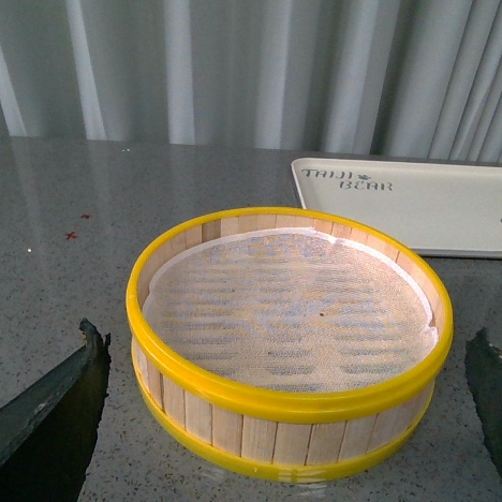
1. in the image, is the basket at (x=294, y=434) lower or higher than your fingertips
In the image, the basket at (x=294, y=434) appears lower than the fingertips.
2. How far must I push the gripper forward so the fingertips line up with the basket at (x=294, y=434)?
Approximately 6.6 cm.
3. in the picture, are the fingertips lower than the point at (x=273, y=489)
No.
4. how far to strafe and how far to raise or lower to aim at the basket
Roughly 1.6 cm right and 11.3 cm down.
